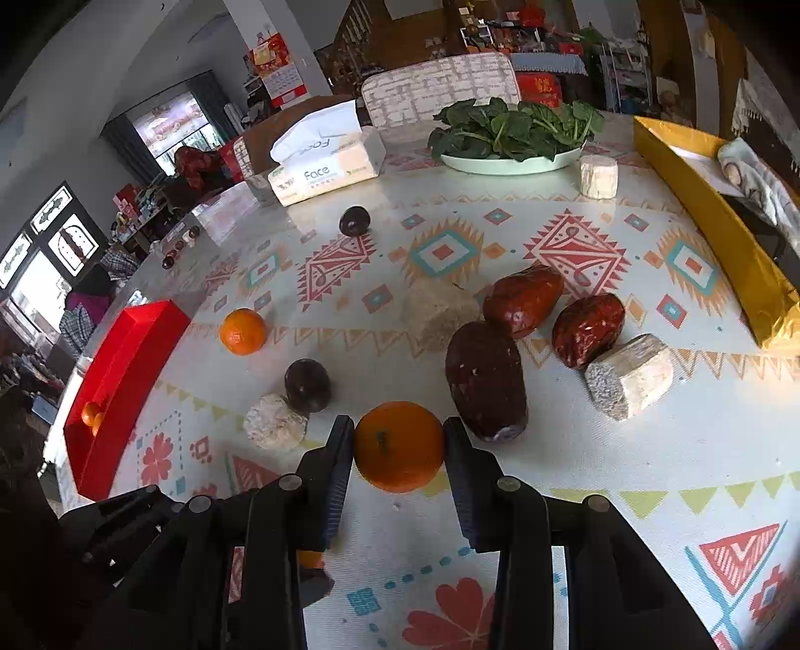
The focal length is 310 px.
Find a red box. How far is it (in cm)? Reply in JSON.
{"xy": [137, 362], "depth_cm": 21.7}
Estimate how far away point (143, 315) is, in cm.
31.9
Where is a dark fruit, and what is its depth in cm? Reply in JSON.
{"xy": [306, 382], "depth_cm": 14.2}
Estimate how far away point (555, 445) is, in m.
0.107
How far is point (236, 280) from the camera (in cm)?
28.5
